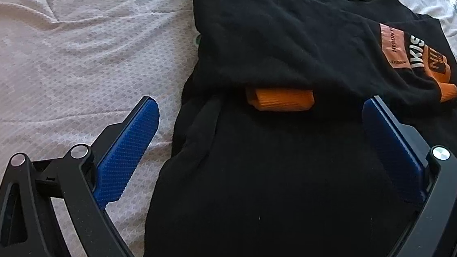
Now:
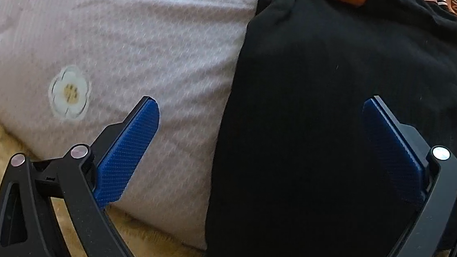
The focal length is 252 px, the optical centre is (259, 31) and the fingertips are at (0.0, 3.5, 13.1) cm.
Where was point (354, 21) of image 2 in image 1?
[292, 140]
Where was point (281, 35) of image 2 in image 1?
[189, 198]
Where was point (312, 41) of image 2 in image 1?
[226, 202]
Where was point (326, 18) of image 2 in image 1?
[252, 153]
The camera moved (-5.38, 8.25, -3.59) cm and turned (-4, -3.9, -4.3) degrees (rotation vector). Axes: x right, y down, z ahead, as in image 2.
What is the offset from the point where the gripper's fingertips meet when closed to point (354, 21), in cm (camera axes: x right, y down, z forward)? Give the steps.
Same point in image 1: (292, 140)
Lens distortion: too large to triangulate
Depth by eye ≈ 21.5 cm
Right of the camera ≈ 8.6 cm
Down from the camera ≈ -0.9 cm
From the fingertips = (right, down, depth) - fingertips = (8.6, -0.9, 21.5) - (0.0, 3.5, 13.1) = (8.6, -4.4, 8.4) cm
Between the fingers? no
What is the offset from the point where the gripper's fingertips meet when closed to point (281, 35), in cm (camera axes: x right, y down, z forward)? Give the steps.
Same point in image 1: (189, 198)
Lens distortion: too large to triangulate
Depth by eye ≈ 16.6 cm
Right of the camera = (x - centre x) * depth / focal length = (281 - 259) * 16.6 / 252 = 1.4 cm
Down from the camera = (y - centre y) * depth / focal length = (35 - 31) * 16.6 / 252 = 0.3 cm
From the fingertips = (right, down, depth) - fingertips = (1.4, 0.3, 16.6) - (0.0, 3.5, 13.1) = (1.4, -3.2, 3.5) cm
Between the fingers? no
